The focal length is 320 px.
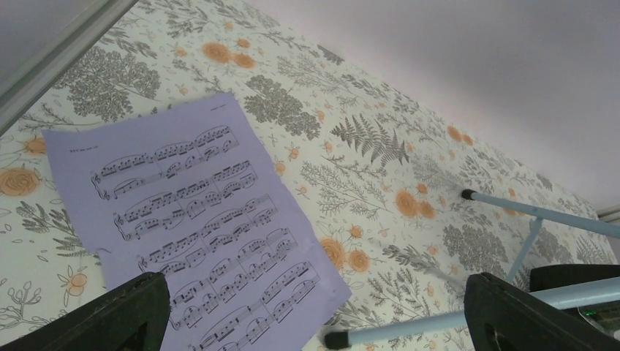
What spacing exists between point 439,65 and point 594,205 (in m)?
0.634

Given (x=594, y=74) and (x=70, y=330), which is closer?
(x=70, y=330)

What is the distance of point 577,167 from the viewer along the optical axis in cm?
73.4

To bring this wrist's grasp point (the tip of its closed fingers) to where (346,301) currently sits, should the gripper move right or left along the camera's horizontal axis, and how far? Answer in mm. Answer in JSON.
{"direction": "right", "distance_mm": 40}

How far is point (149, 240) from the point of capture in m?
0.301

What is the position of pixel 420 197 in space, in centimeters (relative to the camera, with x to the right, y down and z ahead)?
(17.8, 3.8, 51.7)

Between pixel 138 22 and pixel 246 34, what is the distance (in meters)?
0.157

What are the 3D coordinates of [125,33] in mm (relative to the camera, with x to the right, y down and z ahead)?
(-237, -180, 400)

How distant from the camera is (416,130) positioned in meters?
0.604

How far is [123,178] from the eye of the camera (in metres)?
0.316

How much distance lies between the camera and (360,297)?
1.245ft

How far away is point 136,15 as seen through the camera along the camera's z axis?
0.422 metres

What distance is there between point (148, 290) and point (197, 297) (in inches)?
9.38

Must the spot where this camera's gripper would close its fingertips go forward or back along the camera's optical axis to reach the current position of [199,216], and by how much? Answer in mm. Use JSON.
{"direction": "forward", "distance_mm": 241}

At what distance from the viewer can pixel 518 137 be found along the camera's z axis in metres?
0.691

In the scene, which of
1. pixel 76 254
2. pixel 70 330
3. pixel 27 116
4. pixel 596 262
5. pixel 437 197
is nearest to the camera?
pixel 70 330

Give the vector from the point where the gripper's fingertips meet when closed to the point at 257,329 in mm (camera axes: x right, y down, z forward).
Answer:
(-54, 117, 214)

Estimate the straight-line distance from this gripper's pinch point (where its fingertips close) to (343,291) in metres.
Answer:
0.297

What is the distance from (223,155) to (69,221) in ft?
0.533

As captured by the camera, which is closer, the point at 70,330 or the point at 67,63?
the point at 70,330

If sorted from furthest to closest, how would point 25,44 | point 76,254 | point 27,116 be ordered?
point 25,44, point 27,116, point 76,254

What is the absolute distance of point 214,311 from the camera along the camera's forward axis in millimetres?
299

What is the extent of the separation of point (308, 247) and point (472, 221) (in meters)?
0.336

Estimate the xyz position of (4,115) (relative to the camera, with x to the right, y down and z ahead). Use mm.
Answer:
(-288, -56, 295)

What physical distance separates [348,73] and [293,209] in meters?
0.318

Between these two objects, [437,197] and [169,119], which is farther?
[437,197]

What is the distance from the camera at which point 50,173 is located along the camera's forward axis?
288mm
